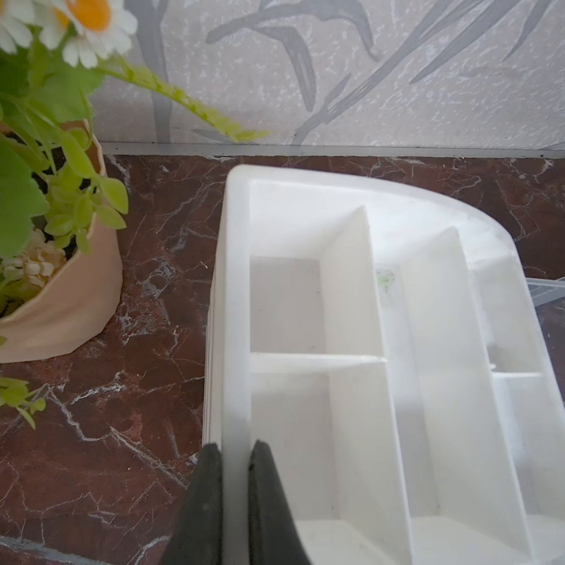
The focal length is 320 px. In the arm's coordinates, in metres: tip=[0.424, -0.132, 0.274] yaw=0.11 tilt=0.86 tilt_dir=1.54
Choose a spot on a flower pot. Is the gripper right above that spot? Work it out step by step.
Flower pot: pixel (61, 313)
Where the gripper would land: (237, 459)
Error right in the picture ≈ -0.104 m
Error up in the picture ≈ 0.073 m
Picture right, in the arm's axes = (cos(yaw), sin(yaw)) = (cos(0.11), sin(0.11)) = (0.994, 0.110)
Picture up, in the arm's axes = (-sin(yaw), cos(yaw)) = (-0.110, 0.994)
Move = error right × picture right + error up × picture up = -0.104 × (0.994, 0.110) + 0.073 × (-0.110, 0.994) = (-0.111, 0.061) m
Goal = tip + move = (0.424, -0.132) + (-0.111, 0.061) = (0.313, -0.071) m
Distance to move = √((-0.111)² + 0.061²) = 0.127 m
Lined up (within 0.02 m)? 0.127 ≥ 0.02, so no
